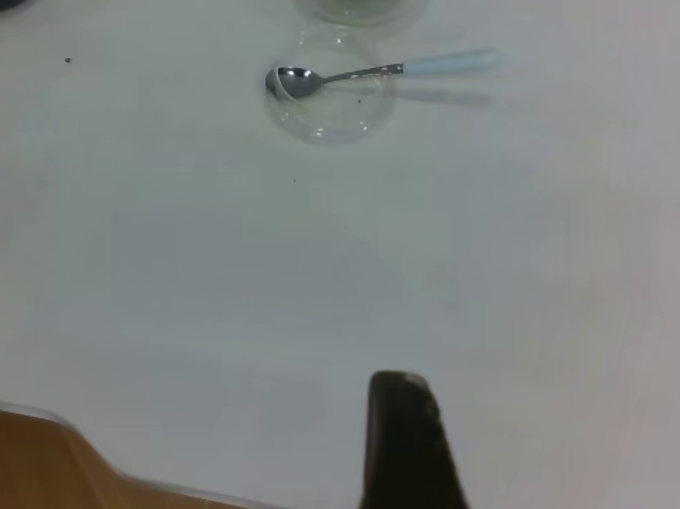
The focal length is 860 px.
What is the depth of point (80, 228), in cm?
54.1
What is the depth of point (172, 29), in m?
0.618
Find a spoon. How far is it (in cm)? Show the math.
Location: (300, 82)
Edges: (267, 84), (496, 64)
Apparent size = √((496 − 267)² + (84 − 64)²) = 230 px
Actual size ≈ 15.5 cm
Distance from the camera = focal length × actual size ÷ apparent size = 860 × 15.5 ÷ 230 = 58.0 cm
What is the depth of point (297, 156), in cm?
55.9
